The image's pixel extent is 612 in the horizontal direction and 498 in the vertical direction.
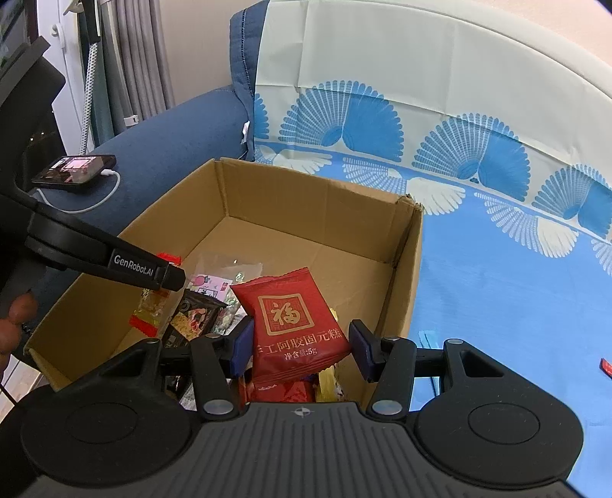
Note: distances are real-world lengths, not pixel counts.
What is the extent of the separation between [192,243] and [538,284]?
1.831 feet

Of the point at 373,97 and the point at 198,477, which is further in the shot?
the point at 373,97

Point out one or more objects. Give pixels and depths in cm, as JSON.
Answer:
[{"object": "candy", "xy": [151, 310], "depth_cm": 20.2}, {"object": "red square packet", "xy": [293, 318], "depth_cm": 14.8}, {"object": "dark patterned packet", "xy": [191, 318], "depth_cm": 27.9}]

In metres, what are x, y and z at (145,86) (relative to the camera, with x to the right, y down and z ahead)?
(-0.542, -0.578, 0.739)

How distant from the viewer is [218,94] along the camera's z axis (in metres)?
0.582

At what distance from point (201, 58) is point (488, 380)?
41.95 inches

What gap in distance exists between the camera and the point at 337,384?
0.754 ft

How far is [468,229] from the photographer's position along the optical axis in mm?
462

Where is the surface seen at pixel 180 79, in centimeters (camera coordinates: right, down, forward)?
(-45.4, -64.8, 83.2)

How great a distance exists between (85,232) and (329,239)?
32.4cm

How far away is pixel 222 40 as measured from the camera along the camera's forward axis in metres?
0.692

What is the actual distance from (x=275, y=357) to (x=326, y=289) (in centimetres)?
22.3

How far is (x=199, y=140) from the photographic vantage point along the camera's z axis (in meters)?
0.472

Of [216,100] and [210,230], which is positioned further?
[216,100]

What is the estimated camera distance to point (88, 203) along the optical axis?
28.6 centimetres

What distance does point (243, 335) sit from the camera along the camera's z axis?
11.7 centimetres

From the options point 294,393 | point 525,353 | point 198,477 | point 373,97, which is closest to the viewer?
point 198,477

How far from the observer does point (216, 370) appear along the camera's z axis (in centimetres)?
7.3
